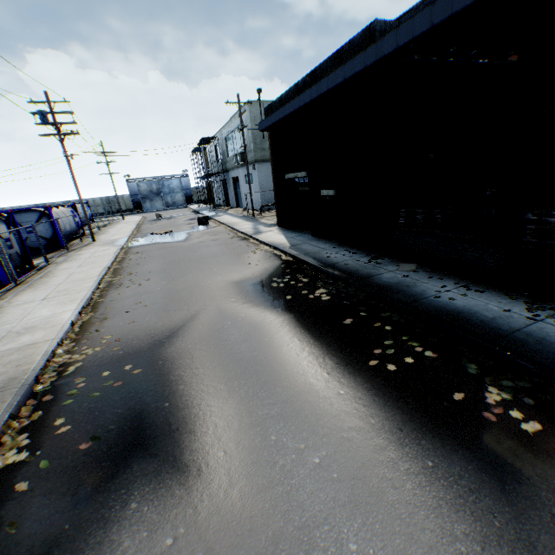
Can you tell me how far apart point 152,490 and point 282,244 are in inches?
454

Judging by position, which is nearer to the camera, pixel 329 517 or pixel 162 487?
pixel 329 517

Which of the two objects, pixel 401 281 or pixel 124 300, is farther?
pixel 124 300

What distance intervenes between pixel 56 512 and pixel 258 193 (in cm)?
2756

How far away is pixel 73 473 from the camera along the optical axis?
3.54m

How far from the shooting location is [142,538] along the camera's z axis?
278 centimetres

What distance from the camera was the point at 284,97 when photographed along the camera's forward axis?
46.9 feet

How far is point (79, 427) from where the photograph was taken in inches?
167

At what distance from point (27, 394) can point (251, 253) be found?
9.68 metres

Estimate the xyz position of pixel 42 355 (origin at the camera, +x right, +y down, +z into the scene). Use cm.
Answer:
(-510, 168, 602)

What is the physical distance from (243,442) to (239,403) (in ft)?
2.34

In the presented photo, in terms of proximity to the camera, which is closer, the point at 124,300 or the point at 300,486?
the point at 300,486

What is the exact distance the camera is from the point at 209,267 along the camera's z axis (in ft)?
39.1

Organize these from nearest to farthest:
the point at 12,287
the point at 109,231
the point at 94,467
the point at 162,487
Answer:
the point at 162,487, the point at 94,467, the point at 12,287, the point at 109,231

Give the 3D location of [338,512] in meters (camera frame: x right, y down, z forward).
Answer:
(0.62, 2.39, 2.82)

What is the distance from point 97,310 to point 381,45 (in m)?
10.6

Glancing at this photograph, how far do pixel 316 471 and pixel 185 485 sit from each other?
5.08 feet

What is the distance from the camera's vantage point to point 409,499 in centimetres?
287

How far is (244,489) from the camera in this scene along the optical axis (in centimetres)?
313

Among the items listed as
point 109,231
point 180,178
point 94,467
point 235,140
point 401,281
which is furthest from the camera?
point 180,178

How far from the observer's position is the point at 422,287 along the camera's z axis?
7262 mm

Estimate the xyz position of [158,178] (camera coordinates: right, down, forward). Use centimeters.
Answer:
(-2344, -1952, 5456)

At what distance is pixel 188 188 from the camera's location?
188ft
